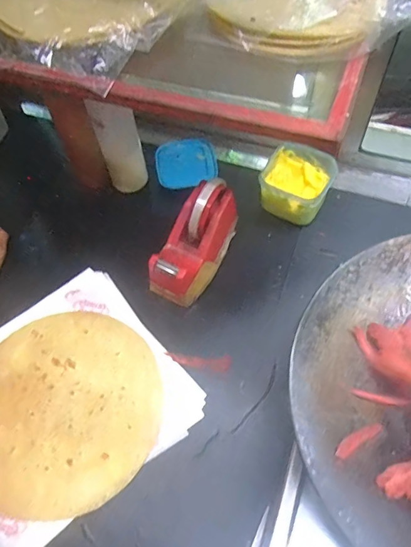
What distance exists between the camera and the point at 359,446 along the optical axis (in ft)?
1.185

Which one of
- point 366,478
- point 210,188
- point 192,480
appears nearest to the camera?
point 366,478

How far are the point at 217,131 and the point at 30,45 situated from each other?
353mm

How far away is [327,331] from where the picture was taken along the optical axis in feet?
1.341

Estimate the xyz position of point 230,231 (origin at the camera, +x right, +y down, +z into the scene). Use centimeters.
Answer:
(3.7, -6.2, 63.6)

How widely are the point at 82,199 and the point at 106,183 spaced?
4.7 cm

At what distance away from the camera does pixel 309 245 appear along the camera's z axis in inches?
25.50

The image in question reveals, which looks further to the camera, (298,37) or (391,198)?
(391,198)

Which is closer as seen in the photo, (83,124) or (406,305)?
(406,305)

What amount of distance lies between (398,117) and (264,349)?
1.137 meters

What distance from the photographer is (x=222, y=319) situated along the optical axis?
59.2 cm

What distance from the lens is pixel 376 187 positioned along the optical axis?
0.701 m

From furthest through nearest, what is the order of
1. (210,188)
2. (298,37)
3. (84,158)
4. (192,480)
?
(84,158), (210,188), (192,480), (298,37)

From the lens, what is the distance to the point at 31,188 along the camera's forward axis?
0.609 metres

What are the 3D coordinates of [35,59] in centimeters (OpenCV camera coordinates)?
(-16.6, -20.9, 41.9)

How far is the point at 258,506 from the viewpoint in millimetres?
481

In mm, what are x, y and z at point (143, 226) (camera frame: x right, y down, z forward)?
(-110, -83, 755)

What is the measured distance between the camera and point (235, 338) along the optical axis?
578 mm

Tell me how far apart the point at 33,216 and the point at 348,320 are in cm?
46.9

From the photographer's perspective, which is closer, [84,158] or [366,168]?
[84,158]

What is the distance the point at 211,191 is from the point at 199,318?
0.172m

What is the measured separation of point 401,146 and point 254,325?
0.423m

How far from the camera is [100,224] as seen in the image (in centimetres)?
71.8
